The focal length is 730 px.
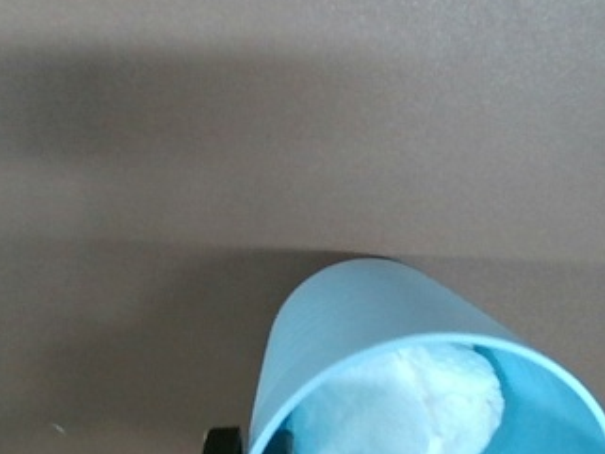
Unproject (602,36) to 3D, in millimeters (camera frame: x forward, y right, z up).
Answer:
(198, 82, 52)

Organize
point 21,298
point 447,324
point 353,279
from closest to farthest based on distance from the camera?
point 447,324
point 353,279
point 21,298

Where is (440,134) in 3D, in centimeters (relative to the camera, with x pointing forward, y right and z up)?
(20.5, 3.9, 2.6)

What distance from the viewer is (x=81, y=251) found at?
0.706ft

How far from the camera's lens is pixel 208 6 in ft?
0.648

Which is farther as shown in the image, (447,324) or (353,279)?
(353,279)

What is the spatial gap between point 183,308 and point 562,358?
0.114m

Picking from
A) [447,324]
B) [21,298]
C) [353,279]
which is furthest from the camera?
[21,298]

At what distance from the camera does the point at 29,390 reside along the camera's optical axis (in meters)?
0.226

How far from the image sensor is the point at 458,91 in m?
0.202

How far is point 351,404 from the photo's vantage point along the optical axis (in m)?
0.195

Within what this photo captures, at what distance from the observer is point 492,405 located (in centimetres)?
19.4

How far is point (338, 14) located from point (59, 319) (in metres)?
0.122

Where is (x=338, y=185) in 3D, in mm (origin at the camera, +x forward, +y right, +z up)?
(209, 10, 12)

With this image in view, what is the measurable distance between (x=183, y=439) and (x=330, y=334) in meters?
0.096

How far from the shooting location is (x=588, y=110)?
20.3 centimetres

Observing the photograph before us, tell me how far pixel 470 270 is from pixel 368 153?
0.150 feet

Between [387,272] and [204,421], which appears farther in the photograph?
[204,421]

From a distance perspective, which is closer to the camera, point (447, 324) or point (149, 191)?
point (447, 324)

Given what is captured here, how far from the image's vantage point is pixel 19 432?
0.230 metres

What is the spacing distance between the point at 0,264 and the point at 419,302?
0.125 meters

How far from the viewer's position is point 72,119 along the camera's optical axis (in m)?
0.206

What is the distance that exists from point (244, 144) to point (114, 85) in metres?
0.040
